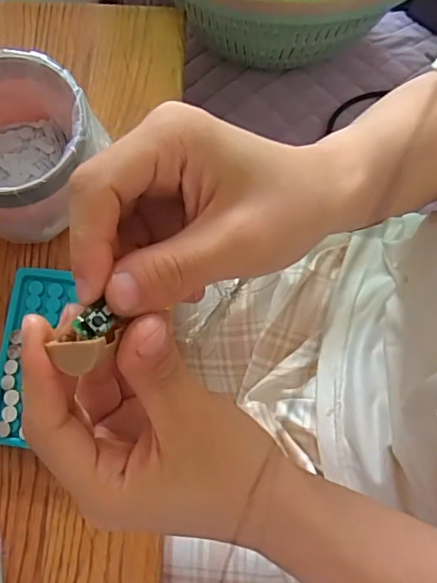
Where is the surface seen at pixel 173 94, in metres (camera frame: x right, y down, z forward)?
(-0.046, -0.181, 0.480)

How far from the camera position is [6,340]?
37.4 centimetres

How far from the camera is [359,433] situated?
39.1 centimetres

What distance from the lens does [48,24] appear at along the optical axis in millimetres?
474

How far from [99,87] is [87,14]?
8.1 centimetres

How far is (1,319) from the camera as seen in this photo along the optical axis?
394mm

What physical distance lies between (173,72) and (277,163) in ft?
1.121

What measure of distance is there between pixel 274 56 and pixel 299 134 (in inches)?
3.22

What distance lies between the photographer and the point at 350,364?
1.380 ft

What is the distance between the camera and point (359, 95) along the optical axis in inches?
23.29

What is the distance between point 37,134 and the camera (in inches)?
16.61

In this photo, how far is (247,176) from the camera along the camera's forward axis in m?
0.175

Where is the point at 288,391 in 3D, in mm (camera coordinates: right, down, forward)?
(50, 79, 434)

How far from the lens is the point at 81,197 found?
0.155 m

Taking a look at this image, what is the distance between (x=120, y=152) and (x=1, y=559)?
31.2 centimetres

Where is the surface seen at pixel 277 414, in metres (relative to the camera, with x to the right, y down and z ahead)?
(0.041, 0.096, 0.429)
